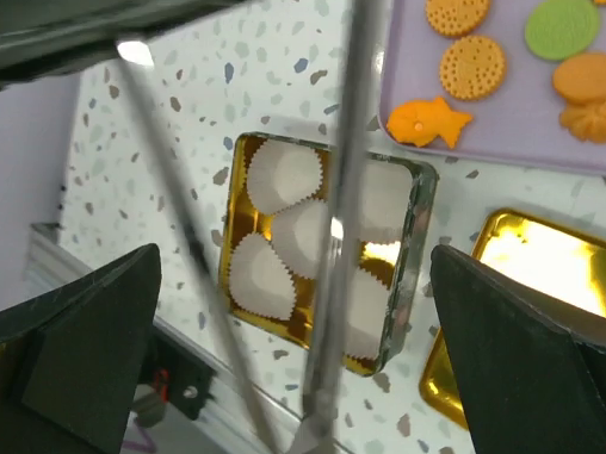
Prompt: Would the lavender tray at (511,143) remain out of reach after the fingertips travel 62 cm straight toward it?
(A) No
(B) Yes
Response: A

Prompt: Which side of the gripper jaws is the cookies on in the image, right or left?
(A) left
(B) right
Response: B

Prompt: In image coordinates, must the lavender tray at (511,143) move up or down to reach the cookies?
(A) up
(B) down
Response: A

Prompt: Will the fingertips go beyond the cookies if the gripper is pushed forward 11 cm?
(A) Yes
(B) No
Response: B

